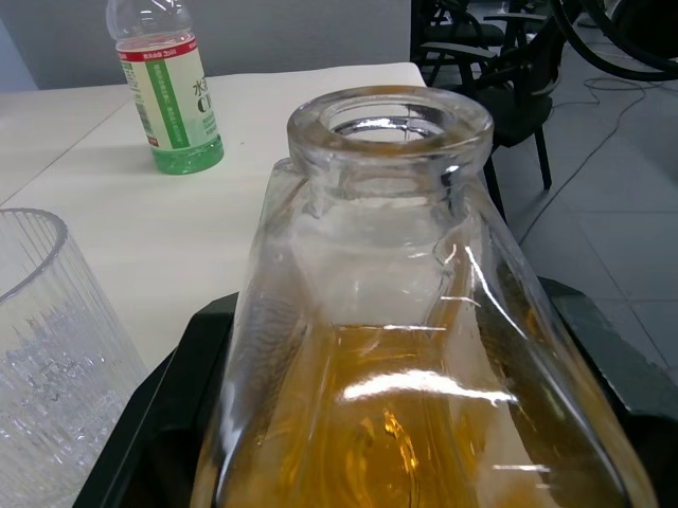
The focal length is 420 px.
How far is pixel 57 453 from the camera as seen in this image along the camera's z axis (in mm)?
135

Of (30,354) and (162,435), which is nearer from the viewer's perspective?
(162,435)

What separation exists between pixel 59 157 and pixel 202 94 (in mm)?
178

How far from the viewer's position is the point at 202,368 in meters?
0.063

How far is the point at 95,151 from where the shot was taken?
0.417m

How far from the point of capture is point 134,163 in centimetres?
39.1

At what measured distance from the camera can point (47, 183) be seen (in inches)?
14.59

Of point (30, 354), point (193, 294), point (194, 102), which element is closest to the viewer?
point (30, 354)

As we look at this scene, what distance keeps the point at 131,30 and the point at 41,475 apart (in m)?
0.298

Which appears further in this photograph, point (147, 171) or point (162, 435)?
point (147, 171)

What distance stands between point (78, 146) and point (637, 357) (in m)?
0.498

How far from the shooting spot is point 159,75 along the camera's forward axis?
325mm

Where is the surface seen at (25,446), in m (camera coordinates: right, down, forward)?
(-0.094, 0.058, 0.128)

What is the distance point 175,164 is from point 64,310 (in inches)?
10.17

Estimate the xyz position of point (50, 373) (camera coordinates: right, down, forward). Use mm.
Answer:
(-84, 35, 124)

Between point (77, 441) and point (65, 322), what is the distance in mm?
42

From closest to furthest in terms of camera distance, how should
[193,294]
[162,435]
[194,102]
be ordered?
1. [162,435]
2. [193,294]
3. [194,102]

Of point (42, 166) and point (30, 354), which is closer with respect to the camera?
point (30, 354)

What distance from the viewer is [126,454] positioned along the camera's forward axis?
5.7 centimetres

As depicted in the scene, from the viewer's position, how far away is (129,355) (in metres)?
0.161

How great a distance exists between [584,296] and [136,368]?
15.6 cm

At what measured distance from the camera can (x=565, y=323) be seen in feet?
0.220

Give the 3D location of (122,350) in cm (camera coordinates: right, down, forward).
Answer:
(-7.8, 3.5, 15.5)
